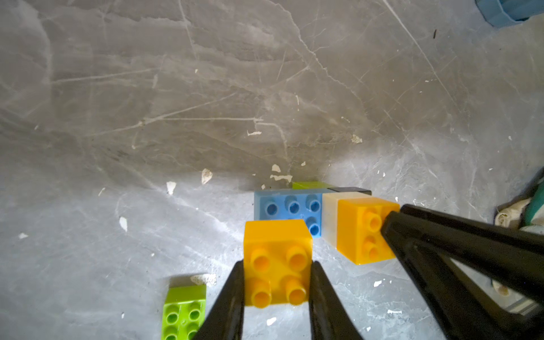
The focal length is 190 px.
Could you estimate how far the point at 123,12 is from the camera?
146mm

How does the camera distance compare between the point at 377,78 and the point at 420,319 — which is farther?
the point at 420,319

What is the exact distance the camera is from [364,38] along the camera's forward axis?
8.48 inches

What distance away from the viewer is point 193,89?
0.536 feet

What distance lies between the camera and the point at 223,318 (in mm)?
62

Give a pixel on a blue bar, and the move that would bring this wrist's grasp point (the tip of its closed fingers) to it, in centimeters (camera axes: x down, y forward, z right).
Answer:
[286, 208], offset (-2.2, 3.8, 0.9)

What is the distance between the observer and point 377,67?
0.731 feet

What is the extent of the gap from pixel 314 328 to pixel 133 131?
173mm

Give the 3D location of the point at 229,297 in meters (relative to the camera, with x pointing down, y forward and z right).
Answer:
(0.046, 0.070, -0.016)

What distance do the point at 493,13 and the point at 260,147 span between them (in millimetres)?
380

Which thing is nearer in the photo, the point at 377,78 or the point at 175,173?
the point at 175,173

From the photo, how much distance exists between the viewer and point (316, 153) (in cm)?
20.3

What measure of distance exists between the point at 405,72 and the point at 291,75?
0.156 metres

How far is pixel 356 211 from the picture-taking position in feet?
0.348

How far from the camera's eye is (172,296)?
0.157 metres

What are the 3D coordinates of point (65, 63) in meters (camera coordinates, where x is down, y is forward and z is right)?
(-0.069, 0.137, -0.150)

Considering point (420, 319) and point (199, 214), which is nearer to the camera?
point (199, 214)

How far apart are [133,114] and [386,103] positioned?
262 mm

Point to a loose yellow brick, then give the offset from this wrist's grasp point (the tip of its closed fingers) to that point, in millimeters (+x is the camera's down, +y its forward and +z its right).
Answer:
(277,244), offset (-18, -12, 1)
